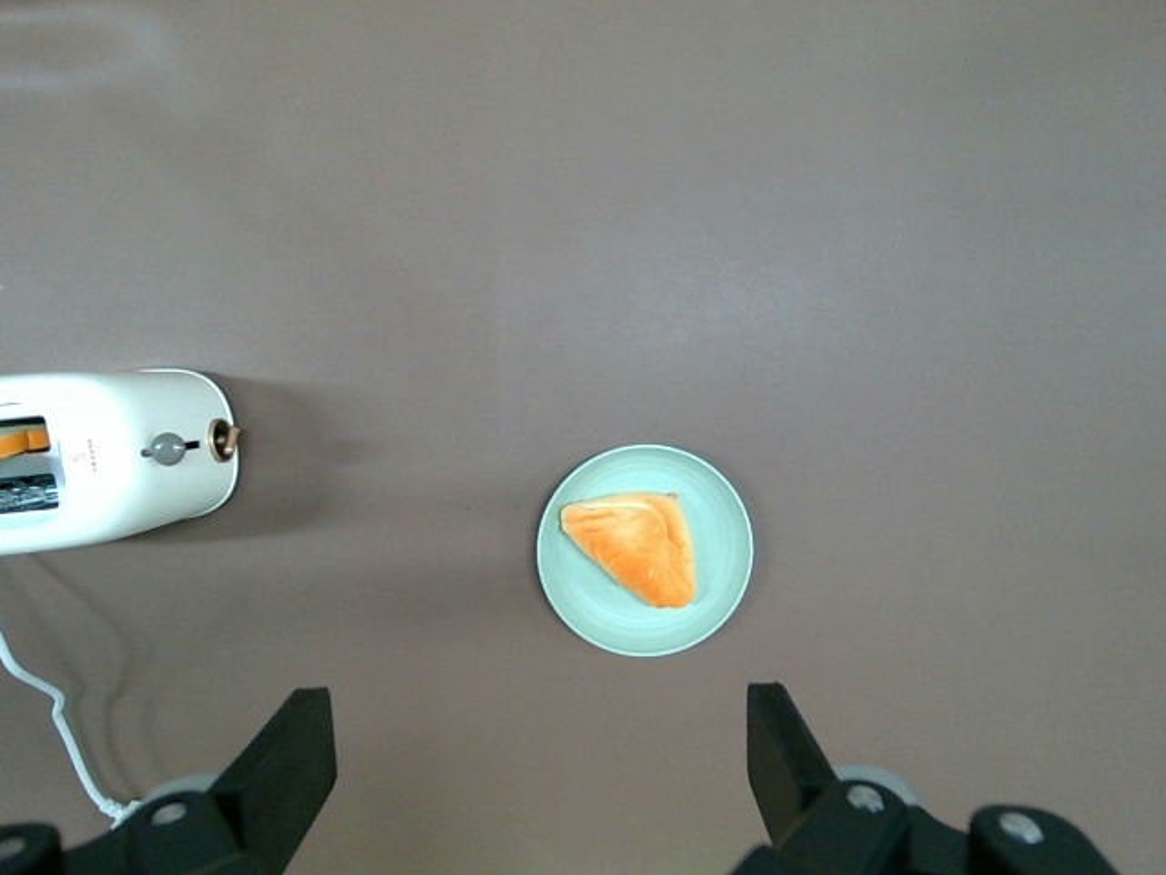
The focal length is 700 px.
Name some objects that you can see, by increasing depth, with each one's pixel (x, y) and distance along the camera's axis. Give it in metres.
white toaster: [86, 458], 0.496 m
toast slice: [642, 540], 0.629 m
light green plate: [582, 595], 0.658 m

